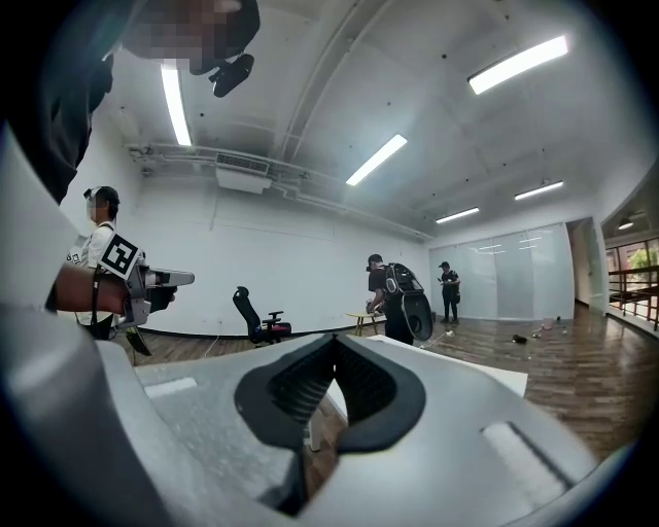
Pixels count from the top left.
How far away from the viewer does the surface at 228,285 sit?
7.8 ft

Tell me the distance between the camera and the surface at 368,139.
7.3 ft

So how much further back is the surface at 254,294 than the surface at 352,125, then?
2.0 ft

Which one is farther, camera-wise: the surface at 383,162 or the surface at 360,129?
The surface at 383,162

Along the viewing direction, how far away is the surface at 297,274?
9.8 ft

